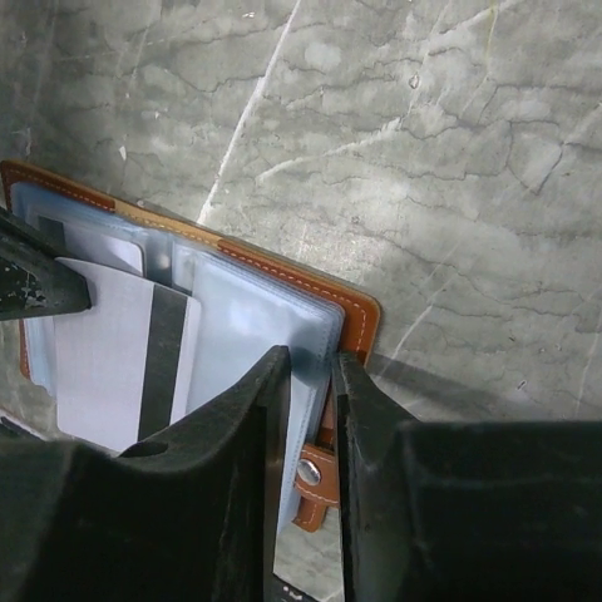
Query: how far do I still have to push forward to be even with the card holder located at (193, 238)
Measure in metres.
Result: 0.038 metres
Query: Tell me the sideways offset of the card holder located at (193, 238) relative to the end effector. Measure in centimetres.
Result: 4.3 centimetres to the left
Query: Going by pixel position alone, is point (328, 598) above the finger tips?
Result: no
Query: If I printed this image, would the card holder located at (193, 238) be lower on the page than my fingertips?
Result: no
